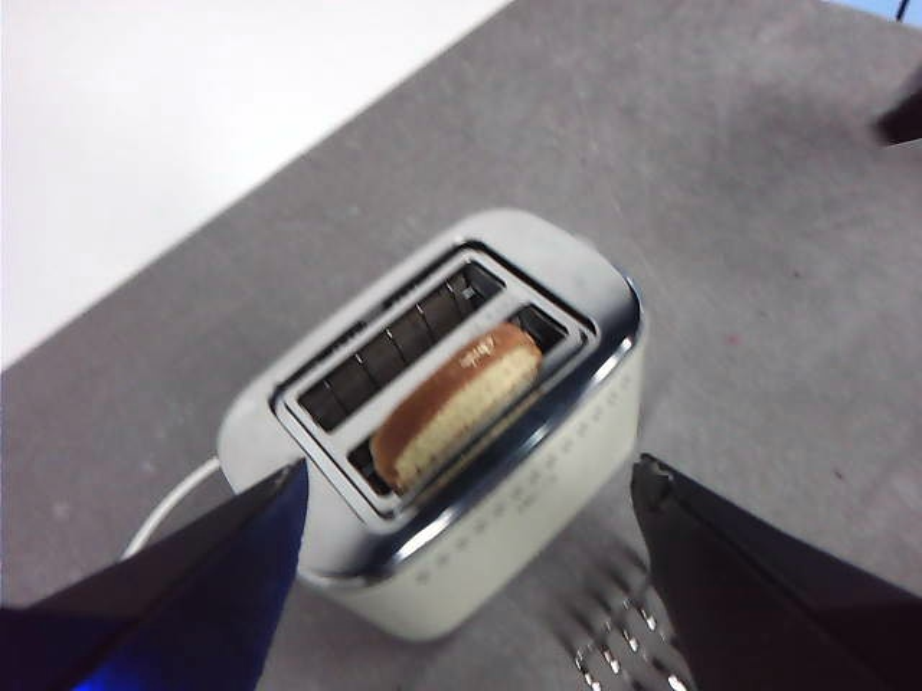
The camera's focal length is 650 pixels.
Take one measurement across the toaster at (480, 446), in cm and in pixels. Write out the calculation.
Actual span ≈ 22.1 cm
Edge pixels: (353, 298), (556, 535)
Apparent span = √((556 − 353)² + (535 − 298)²) = 312 px
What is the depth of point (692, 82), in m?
0.74
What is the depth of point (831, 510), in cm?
46.7
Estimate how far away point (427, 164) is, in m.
0.75
